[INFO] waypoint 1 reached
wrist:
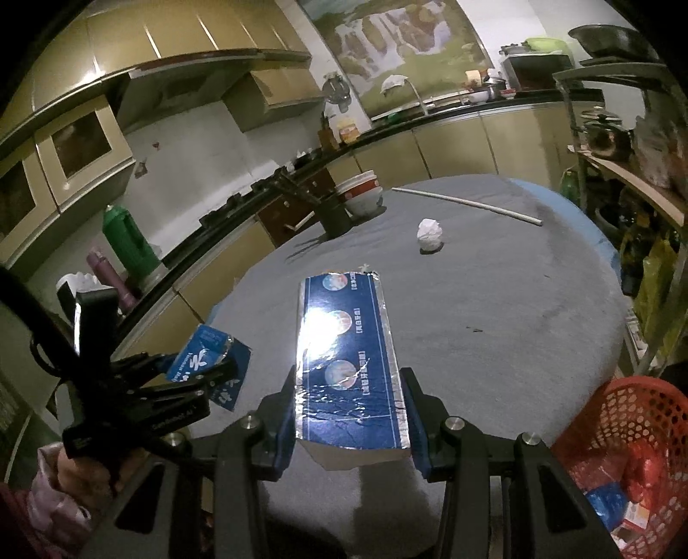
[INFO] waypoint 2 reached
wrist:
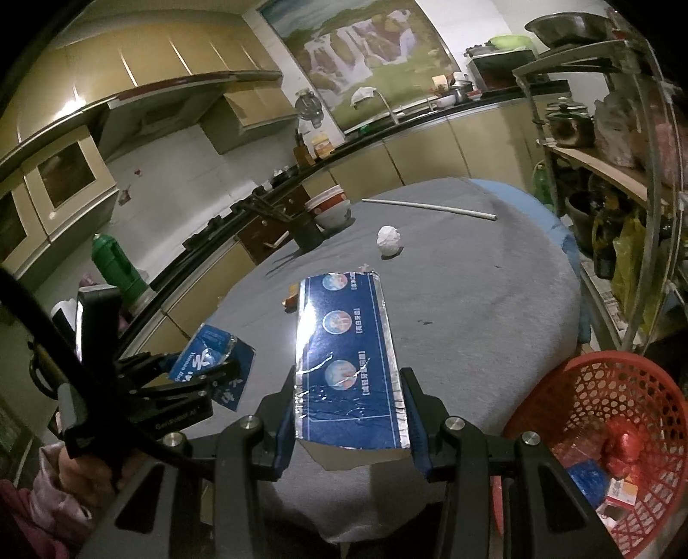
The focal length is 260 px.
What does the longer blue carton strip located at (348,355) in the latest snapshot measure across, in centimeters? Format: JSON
{"estimate_cm": 4.3}

